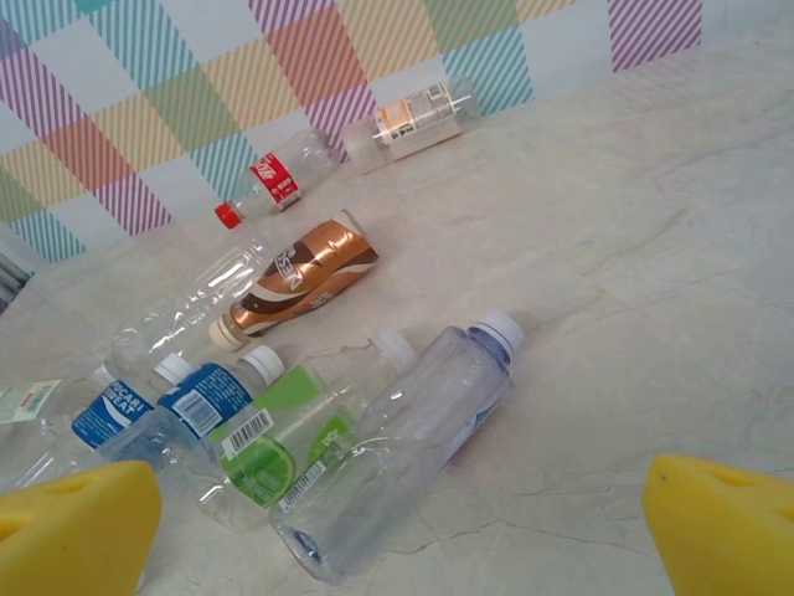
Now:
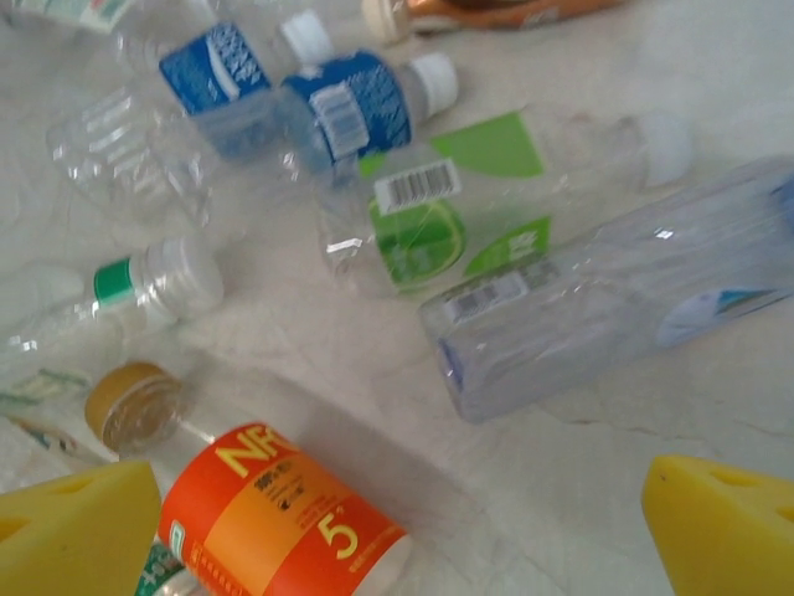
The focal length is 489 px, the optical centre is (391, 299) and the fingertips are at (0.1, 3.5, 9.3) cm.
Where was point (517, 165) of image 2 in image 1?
[304, 394]
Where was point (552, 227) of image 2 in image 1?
[345, 422]
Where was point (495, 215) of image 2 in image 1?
[301, 429]
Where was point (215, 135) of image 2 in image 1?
[113, 453]
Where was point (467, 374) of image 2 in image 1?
[319, 547]
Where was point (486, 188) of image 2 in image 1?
[289, 415]
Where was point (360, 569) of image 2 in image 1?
out of view
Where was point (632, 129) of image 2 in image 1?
[372, 346]
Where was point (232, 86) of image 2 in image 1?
[125, 418]
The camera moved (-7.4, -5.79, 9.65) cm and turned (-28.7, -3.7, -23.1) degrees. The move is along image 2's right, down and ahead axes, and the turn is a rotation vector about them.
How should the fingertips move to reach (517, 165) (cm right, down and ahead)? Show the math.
In image 1: (304, 394)
Lens distortion: small
Corrected for the turn = (304, 394) rotated by (28.7, 3.7, 23.1) degrees = (352, 112)
Shift in x = 352 - 517 = -165 px
Pixels from centre = 352 - 391 = -39 px
Depth = (focal length × move right - pixels from centre × move ahead) / shift = (489 × (-7.4) - (-39) × 9.65) / (-165) = (-3618.6 - (-376.35)) / (-165) = -3242.25 / (-165) = 19.6 cm
Right of the camera = (x - centre x) × depth / focal length = (517 - 391) × 19.6 / 489 = 5.1 cm
Down from the camera = (y - centre y) × depth / focal length = (165 - 299) × 19.6 / 489 = -5.4 cm
From the fingertips = (right, down, depth) - fingertips = (5.1, -5.4, 19.6) - (0.1, 3.5, 9.3) = (5.0, -8.9, 10.3) cm
Between the fingers? no
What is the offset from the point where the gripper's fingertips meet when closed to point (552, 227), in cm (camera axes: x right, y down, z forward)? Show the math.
In image 1: (345, 422)
Lens distortion: small
Corrected for the turn = (345, 422) rotated by (28.7, 3.7, 23.1) degrees = (381, 156)
Shift in x = 381 - 552 = -171 px
Pixels from centre = 381 - 391 = -10 px
Depth = (focal length × move right - pixels from centre × move ahead) / shift = (489 × (-7.4) - (-10) × 9.65) / (-171) = (-3618.6 - (-96.5)) / (-171) = -3522.1 / (-171) = 20.6 cm
Right of the camera = (x - centre x) × depth / focal length = (552 - 391) × 20.6 / 489 = 6.8 cm
Down from the camera = (y - centre y) × depth / focal length = (227 - 299) × 20.6 / 489 = -3.0 cm
From the fingertips = (right, down, depth) - fingertips = (6.8, -3.0, 20.6) - (0.1, 3.5, 9.3) = (6.7, -6.5, 11.3) cm
Between the fingers? no
